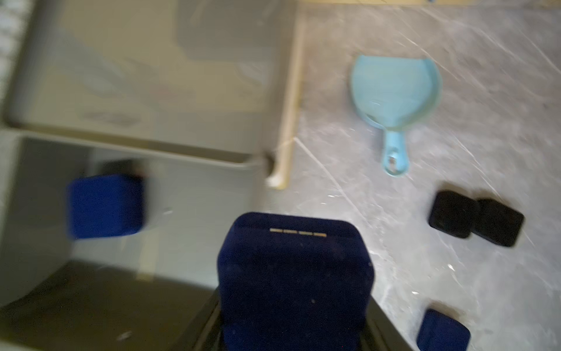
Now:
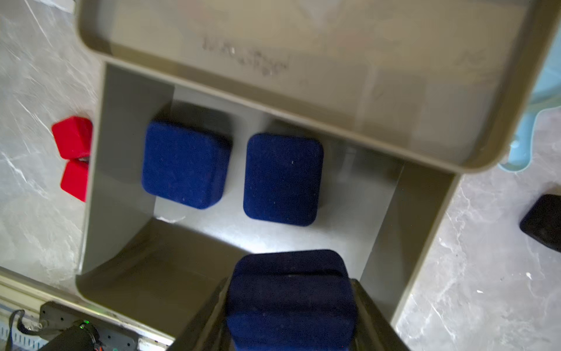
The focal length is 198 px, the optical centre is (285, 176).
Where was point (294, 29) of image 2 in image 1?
[144, 99]
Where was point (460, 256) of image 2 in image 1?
[388, 260]
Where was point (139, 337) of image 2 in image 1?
out of view
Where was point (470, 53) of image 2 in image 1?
[242, 99]
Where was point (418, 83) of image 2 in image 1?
[217, 119]
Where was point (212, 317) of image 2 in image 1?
on the gripper
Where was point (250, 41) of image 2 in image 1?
[118, 109]
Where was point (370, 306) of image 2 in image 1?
on the gripper
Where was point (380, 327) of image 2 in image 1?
on the gripper
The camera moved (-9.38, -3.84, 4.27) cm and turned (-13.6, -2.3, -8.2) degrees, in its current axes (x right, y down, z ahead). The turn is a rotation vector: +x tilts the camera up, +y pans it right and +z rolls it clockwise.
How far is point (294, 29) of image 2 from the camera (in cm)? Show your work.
In image 1: (144, 99)
Lens distortion: small, but non-square pixels can throw off triangulation
Depth by eye ≈ 9.2 cm
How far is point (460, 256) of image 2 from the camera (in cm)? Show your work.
In image 1: (388, 260)
Lens distortion: small, but non-square pixels can throw off triangulation
Depth by eye ≈ 29.0 cm
